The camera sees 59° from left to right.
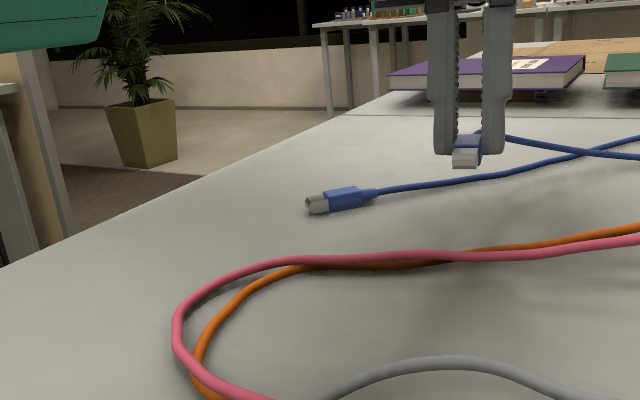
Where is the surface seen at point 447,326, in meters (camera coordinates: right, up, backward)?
(0.053, -0.052, -0.233)

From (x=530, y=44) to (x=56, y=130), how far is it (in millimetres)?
4949

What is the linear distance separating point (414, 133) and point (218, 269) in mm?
317

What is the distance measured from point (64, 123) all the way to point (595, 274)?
6030 millimetres

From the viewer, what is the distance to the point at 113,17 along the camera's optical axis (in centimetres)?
332.0

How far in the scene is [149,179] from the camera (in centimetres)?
332.3

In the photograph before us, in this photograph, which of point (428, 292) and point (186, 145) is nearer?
point (428, 292)

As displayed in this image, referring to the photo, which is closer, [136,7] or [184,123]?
[136,7]

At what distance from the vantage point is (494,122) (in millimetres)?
286

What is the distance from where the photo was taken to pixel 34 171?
5.663 feet

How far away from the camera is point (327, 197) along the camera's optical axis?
36.8 centimetres

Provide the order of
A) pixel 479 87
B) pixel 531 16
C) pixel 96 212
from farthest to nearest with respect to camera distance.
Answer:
pixel 531 16 → pixel 96 212 → pixel 479 87

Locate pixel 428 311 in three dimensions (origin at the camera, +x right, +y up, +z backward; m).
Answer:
(0.047, -0.049, -0.245)

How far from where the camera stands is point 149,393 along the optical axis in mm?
209

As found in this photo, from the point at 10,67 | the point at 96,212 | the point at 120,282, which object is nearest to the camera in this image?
the point at 120,282

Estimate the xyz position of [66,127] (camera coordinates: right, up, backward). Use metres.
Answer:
(-2.422, 0.693, -5.365)

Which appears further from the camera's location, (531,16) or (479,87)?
(531,16)

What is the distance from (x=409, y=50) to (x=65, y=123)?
347.9 centimetres

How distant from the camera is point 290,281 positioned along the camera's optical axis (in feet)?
0.932

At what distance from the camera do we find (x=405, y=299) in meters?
0.257

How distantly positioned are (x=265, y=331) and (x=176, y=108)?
581.5 centimetres

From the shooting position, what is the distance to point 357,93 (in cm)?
473.9

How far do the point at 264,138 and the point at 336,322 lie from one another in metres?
3.909
